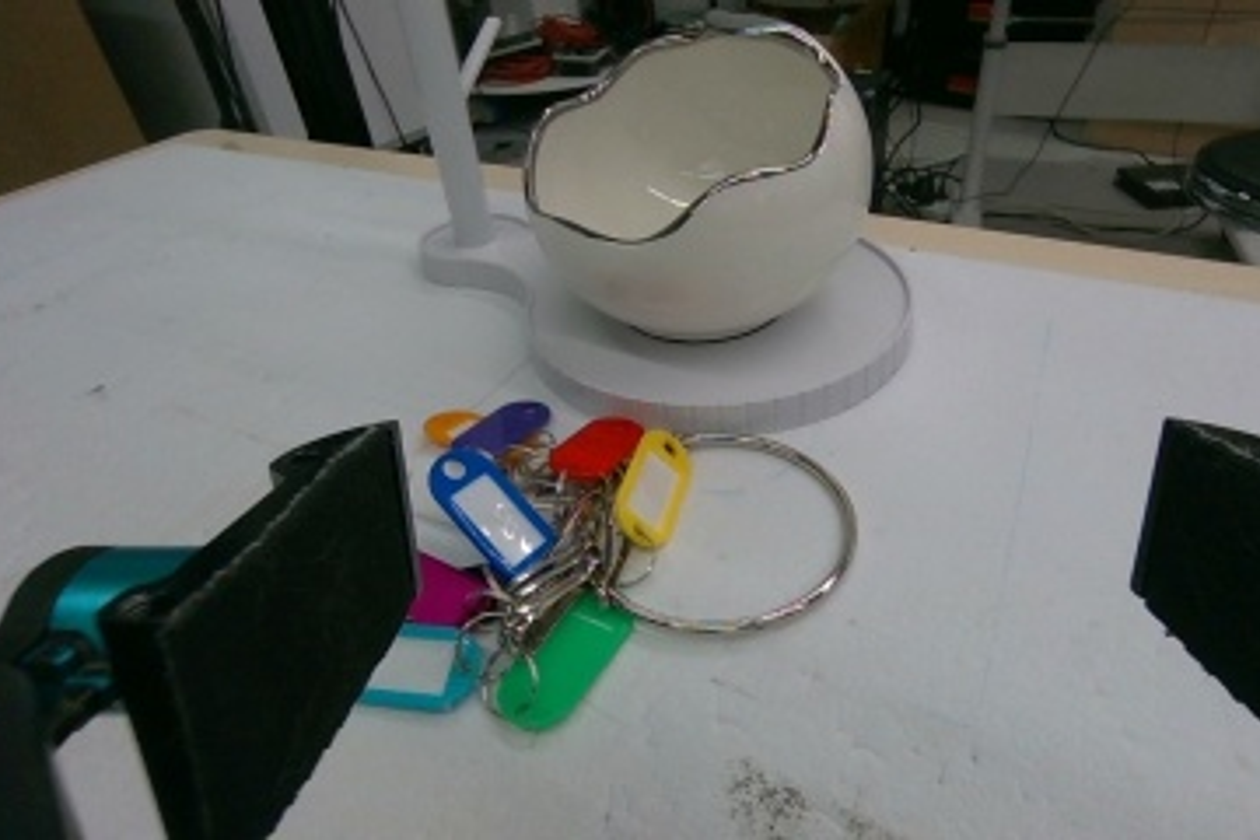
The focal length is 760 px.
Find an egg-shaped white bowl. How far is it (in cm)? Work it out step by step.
Location: (684, 246)
Opposite edges: (565, 279), (850, 89)
Apparent size = √((850 - 565)² + (279 - 89)²) = 343 px
Real size ≈ 12.0 cm
Distance = focal length · real size / apparent size = 760 · 12.0 / 343 = 26.6 cm
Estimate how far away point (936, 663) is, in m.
0.202
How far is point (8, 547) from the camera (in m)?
0.255
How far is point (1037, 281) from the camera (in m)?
0.358
